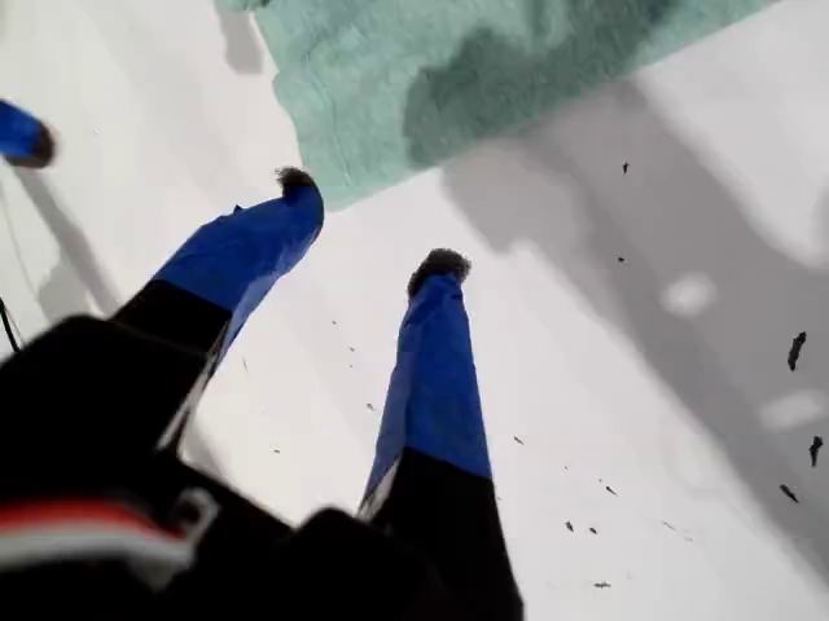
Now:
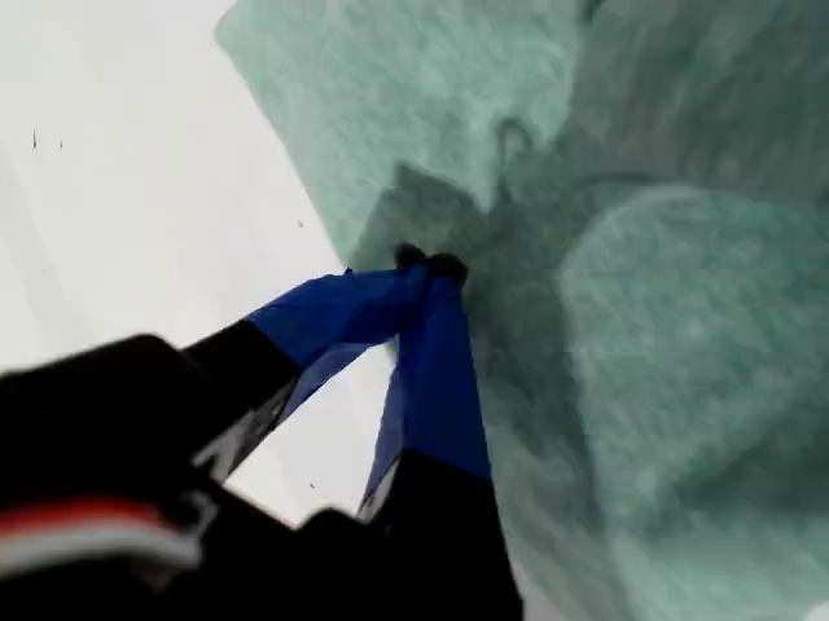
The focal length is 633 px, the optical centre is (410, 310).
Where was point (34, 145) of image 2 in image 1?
out of view
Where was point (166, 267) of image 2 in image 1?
out of view
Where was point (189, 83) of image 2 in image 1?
out of view
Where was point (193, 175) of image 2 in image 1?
out of view
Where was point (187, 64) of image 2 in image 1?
out of view
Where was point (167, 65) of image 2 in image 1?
out of view
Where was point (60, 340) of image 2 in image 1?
[150, 89]
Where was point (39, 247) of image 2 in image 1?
out of view
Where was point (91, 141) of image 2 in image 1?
out of view
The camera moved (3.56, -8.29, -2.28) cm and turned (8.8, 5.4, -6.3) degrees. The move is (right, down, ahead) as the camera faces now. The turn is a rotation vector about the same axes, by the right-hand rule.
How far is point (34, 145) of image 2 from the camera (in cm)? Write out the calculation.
Same point in image 1: out of view, so can't triangulate
Depth by eye ≈ 27.7 cm
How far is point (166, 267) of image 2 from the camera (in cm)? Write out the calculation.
Same point in image 1: out of view, so can't triangulate
Depth by eye ≈ 24.9 cm
